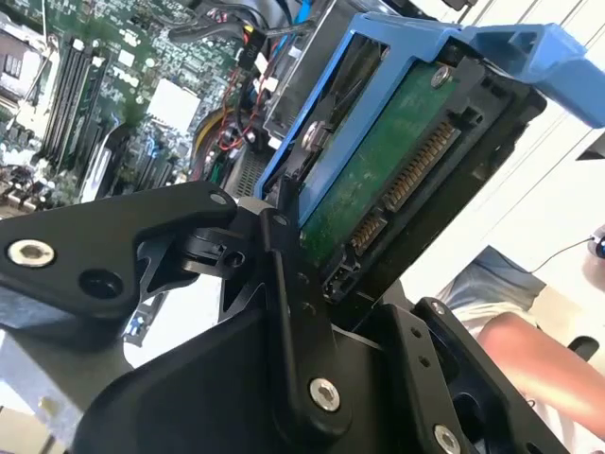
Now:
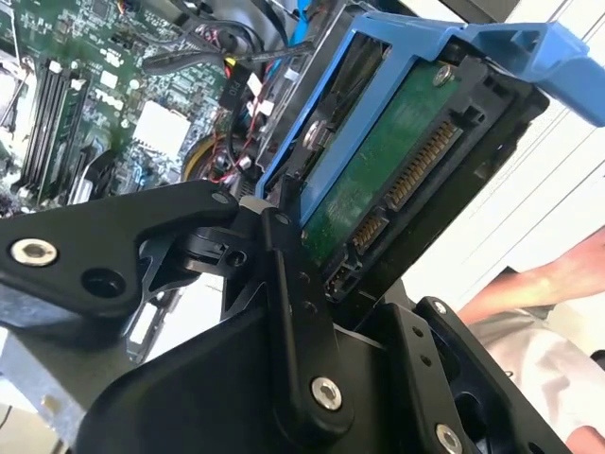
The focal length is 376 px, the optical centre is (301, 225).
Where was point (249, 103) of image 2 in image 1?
[255, 80]
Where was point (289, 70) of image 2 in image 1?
[293, 48]
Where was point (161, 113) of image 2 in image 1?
[173, 91]
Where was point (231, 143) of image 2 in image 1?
[239, 115]
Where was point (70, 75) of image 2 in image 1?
[92, 52]
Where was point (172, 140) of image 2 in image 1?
[183, 116]
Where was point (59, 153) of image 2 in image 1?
[78, 126]
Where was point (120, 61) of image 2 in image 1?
[137, 41]
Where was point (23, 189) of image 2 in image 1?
[43, 160]
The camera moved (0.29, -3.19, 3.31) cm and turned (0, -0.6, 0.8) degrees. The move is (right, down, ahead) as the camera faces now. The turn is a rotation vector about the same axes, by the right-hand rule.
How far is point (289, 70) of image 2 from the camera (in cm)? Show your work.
Match in image 1: (293, 48)
Lens distortion: small
Without the rotation = (293, 48) rotated by (0, 0.6, -0.8) degrees = (294, 48)
Parallax in y = 48 - 70 = -22 px
Pixels from centre = 48 - 225 = -177 px
Depth = (focal length * move down - pixels from centre * move ahead) / parallax = (376 * (-3.19) - (-177) * 3.31) / (-22) = (-1199.44 - (-585.87)) / (-22) = -613.57 / (-22) = 27.9 cm
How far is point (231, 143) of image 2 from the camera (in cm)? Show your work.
Match in image 1: (239, 115)
Lens distortion: small
Without the rotation = (239, 115) rotated by (0, 0.6, -0.8) degrees = (242, 116)
Parallax in y = 116 - 143 = -27 px
Pixels from centre = 116 - 225 = -109 px
Depth = (focal length * move down - pixels from centre * move ahead) / parallax = (376 * (-3.19) - (-109) * 3.31) / (-27) = (-1199.44 - (-360.79)) / (-27) = -838.65 / (-27) = 31.1 cm
